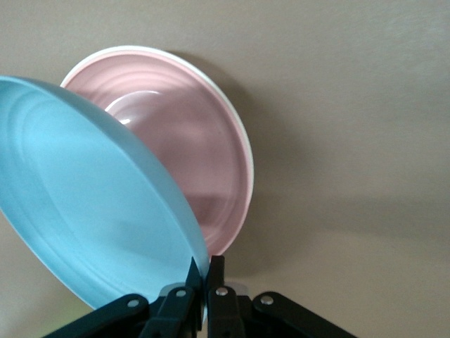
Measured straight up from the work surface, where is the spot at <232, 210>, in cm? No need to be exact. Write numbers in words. two centimetres
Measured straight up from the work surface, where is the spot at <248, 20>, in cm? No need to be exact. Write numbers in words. zero centimetres
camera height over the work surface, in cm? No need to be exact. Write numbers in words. twenty-two centimetres
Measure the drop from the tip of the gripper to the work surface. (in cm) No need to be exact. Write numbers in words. nine centimetres
